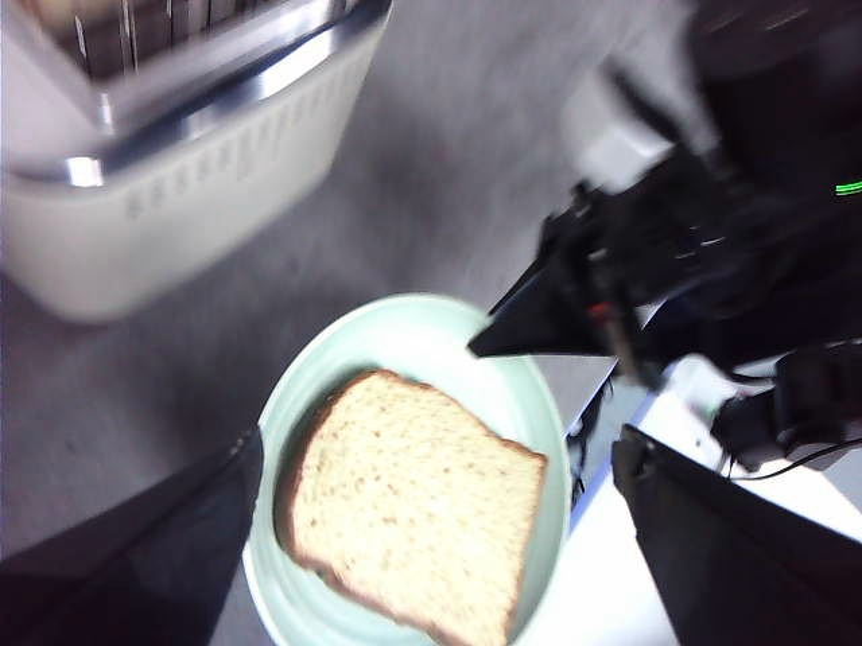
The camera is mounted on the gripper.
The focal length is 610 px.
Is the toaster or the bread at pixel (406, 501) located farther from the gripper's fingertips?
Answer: The toaster.
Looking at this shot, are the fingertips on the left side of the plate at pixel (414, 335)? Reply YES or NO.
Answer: NO.
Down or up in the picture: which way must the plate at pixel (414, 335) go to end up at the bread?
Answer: Down.
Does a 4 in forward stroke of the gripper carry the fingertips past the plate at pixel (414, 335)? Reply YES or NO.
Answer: NO.
